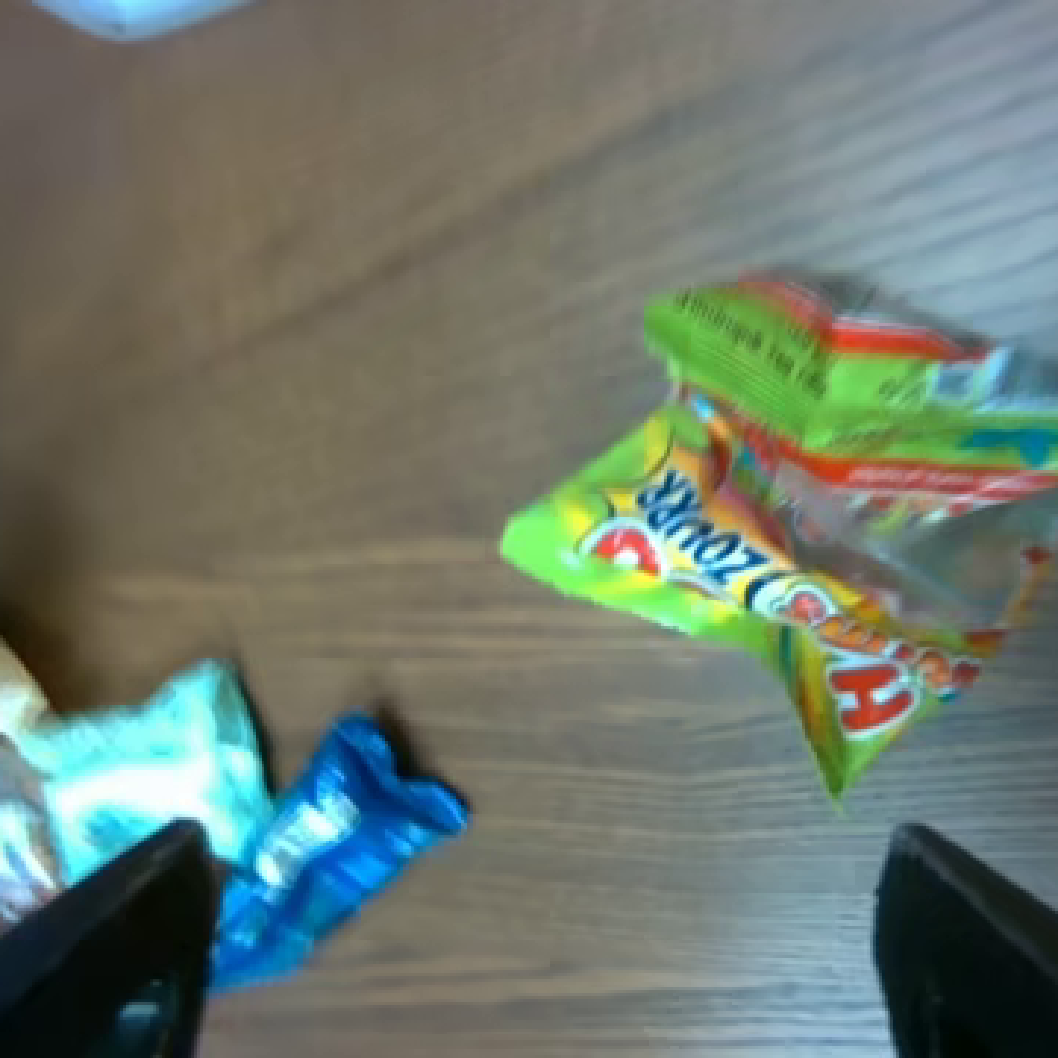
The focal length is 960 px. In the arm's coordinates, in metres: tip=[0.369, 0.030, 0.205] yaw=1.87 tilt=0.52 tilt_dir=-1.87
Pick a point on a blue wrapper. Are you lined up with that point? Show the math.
Blue wrapper: pixel (362, 818)
Going straight down, the gripper lands at: (822, 580)
Gap right in the image: about -0.162 m
Gap up in the image: about -0.108 m
Image right, in the arm's axes = (cos(yaw), sin(yaw)) = (cos(1.87), sin(1.87)) = (-0.295, 0.956)
Image up, in the arm's axes = (-sin(yaw), cos(yaw)) = (-0.956, -0.295)
Move = gap right * image right + gap up * image up = -0.162 * (-0.295, 0.956) + (-0.108) * (-0.956, -0.295) = (0.151, -0.123) m
Goal = tip + move = (0.369, 0.030) + (0.151, -0.123) = (0.520, -0.093) m
Length of the move = sqrt(0.151^2 + (-0.123)^2) = 0.195 m
Lined up (within 0.02 m)? 0.195 >= 0.02, so no
